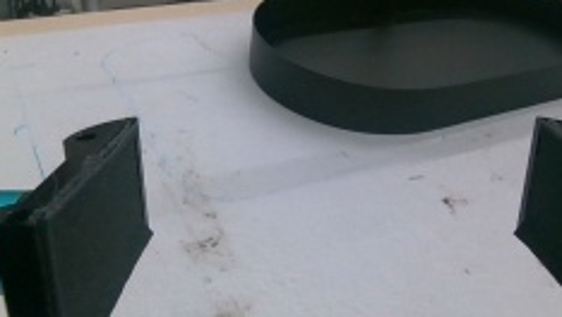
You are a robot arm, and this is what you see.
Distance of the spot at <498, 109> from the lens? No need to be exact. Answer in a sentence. The estimated depth of the spot at <498, 109> from the camera is 0.32 m.
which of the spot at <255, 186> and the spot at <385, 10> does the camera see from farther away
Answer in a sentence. Of the two, the spot at <255, 186> and the spot at <385, 10>, the farther is the spot at <385, 10>.
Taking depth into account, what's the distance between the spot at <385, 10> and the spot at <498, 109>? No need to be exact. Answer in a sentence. The distance from the spot at <385, 10> to the spot at <498, 109> is 0.14 m.
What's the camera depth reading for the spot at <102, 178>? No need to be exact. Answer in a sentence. From the look of it, the spot at <102, 178> is 0.09 m from the camera.
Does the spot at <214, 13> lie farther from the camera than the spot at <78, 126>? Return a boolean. True
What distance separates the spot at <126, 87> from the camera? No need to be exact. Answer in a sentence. The z-distance from the camera to the spot at <126, 87> is 0.31 m.
